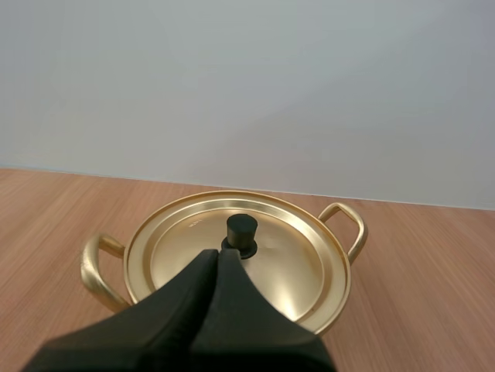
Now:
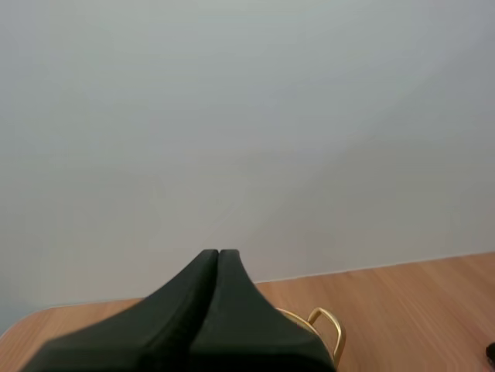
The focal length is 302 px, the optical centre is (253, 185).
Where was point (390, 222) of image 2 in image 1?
[424, 150]
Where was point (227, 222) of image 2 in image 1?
[236, 104]
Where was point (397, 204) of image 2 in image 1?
[438, 129]
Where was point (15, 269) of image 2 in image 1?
out of view
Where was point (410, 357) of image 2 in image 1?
[422, 289]
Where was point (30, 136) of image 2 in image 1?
out of view
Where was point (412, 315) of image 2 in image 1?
[428, 252]
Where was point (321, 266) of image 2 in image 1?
[331, 187]
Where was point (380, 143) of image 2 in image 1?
[445, 41]
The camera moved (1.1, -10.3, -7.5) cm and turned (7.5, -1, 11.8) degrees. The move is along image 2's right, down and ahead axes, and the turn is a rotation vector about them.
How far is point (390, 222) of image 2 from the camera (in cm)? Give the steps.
In image 1: (424, 150)
Lens distortion: small
With the camera's turn undone = (424, 150) rotated by (-7.5, 1, -11.8) degrees = (422, 155)
Parallax in y = 155 - 222 = -67 px
Pixels from centre = 155 - 185 = -30 px
Depth = (focal length · move down - pixels from centre · move ahead) / parallax = (302 · (-10.3) - (-30) · (-7.5)) / (-67) = (-3110.6 - 225) / (-67) = -3335.6 / (-67) = 49.8 cm
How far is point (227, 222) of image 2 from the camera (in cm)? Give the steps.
In image 1: (236, 104)
Lens distortion: small
With the camera's turn undone = (236, 104) rotated by (-7.5, 1, -11.8) degrees = (230, 149)
Parallax in y = 149 - 222 = -73 px
Pixels from centre = 149 - 185 = -36 px
Depth = (focal length · move down - pixels from centre · move ahead) / parallax = (302 · (-10.3) - (-36) · (-7.5)) / (-73) = (-3110.6 - 270) / (-73) = -3380.6 / (-73) = 46.3 cm
